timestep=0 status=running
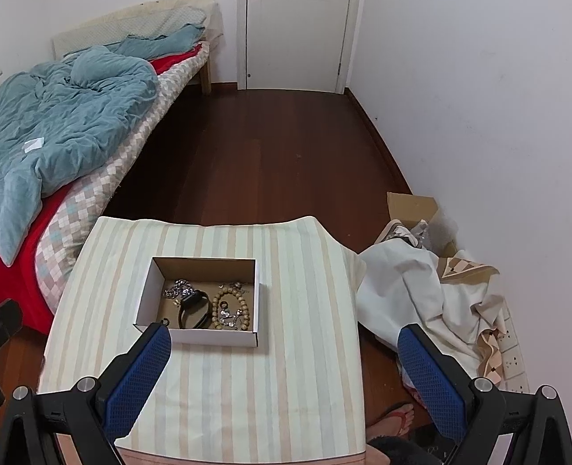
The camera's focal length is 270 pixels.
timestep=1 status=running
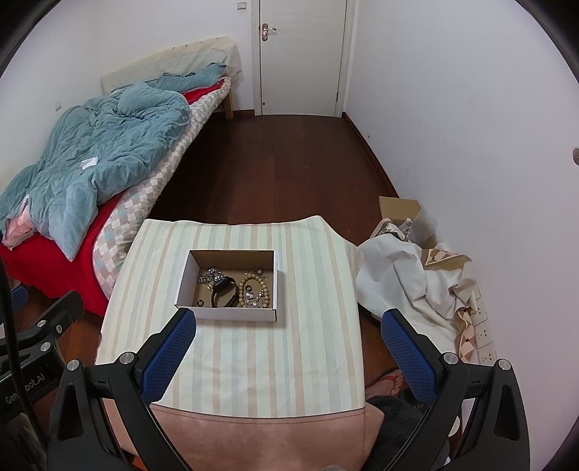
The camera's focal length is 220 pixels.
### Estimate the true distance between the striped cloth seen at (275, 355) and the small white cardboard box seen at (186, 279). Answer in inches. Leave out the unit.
8.7

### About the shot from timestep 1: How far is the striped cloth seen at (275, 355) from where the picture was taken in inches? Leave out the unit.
14.5

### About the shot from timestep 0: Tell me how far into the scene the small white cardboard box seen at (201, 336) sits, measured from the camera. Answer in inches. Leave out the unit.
14.0

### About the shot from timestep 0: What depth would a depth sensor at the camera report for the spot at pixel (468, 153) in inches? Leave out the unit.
31.1

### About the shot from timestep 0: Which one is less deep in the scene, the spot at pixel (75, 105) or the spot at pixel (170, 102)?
spot at pixel (75, 105)

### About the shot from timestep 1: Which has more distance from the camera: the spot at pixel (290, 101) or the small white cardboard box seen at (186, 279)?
spot at pixel (290, 101)

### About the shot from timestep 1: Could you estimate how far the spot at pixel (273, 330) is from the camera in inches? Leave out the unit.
15.7

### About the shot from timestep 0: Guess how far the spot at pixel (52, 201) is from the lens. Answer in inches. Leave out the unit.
19.8

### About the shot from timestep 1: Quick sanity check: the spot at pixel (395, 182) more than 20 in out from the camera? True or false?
True.

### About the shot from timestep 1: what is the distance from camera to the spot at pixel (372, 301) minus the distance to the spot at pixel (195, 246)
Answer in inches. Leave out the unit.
11.0

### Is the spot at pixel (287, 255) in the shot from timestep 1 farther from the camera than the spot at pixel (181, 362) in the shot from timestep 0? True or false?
True.

